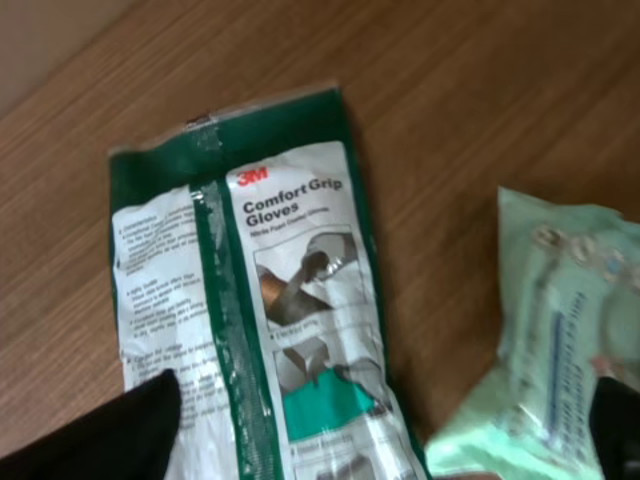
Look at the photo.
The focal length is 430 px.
<question>fingertips to the pale green wipes pack located at (576,347), forward component along the tool axis only?
(a) 2.4 inches
(b) 1.1 inches</question>
<answer>(a)</answer>
<question>Measure the sideways offset of the pale green wipes pack located at (576,347) from the jaws.
(a) left by 2.9 inches
(b) right by 2.9 inches</question>
<answer>(b)</answer>
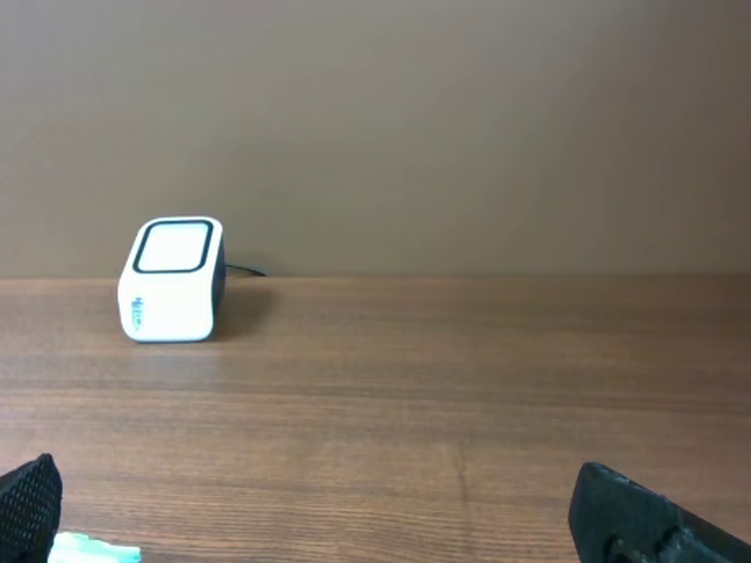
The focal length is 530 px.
<question>fingertips to the white barcode scanner located at (175,282), forward component along the tool axis only?
(a) 14.9 inches
(b) 25.2 inches</question>
<answer>(a)</answer>
<question>Measure the sideways offset of the white barcode scanner located at (175,282) from the jaws.
(a) right by 5.2 inches
(b) left by 5.2 inches</question>
<answer>(b)</answer>
